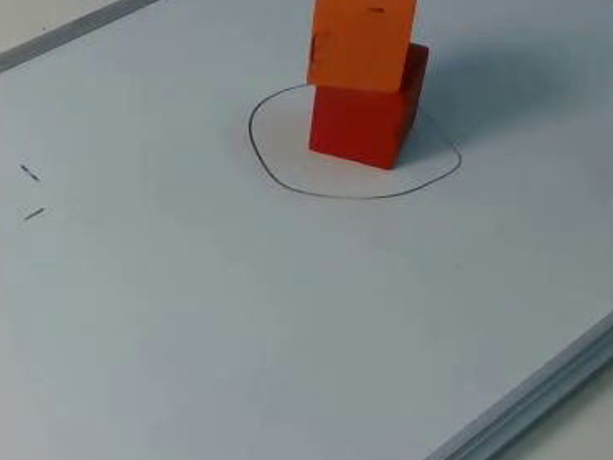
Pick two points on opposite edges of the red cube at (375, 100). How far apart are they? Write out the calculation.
Real size ≈ 5.8 cm
Endpoints: (317, 87), (415, 109)
Size in pixels = √((415 − 317)² + (109 − 87)²) = 100 px
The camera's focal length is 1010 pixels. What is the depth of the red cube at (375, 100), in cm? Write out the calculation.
Depth = focal length × real size ÷ size in pixels = 1010 × 5.8 ÷ 100 = 58.6 cm
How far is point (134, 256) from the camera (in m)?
0.53
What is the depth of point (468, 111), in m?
0.61
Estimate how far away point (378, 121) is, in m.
0.55
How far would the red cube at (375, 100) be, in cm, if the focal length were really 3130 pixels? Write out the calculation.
Depth = focal length × real size ÷ size in pixels = 3130 × 5.8 ÷ 100 = 181.5 cm
